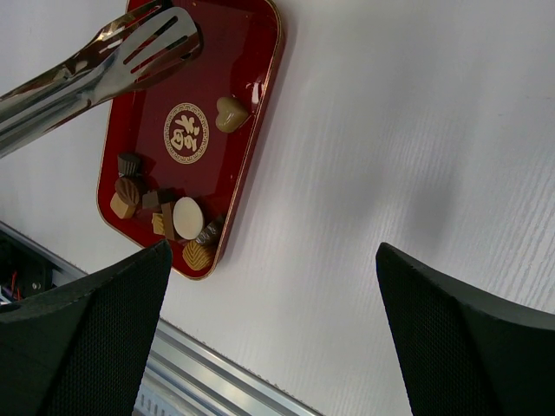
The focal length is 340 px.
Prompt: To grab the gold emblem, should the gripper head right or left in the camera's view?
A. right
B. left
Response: B. left

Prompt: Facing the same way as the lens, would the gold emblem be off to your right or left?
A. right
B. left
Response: B. left

